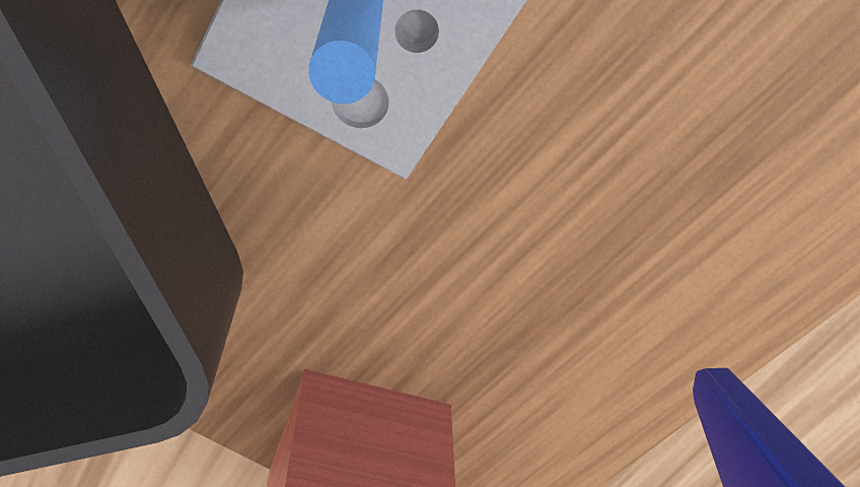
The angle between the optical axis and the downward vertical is 33°.
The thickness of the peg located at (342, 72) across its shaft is 0.9 centimetres.
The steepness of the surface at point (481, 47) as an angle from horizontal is 0°.
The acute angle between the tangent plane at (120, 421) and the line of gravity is 0°.
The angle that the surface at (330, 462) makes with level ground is 90°.
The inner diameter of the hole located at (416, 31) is 0.9 centimetres.
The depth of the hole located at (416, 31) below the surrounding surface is 0.6 centimetres.
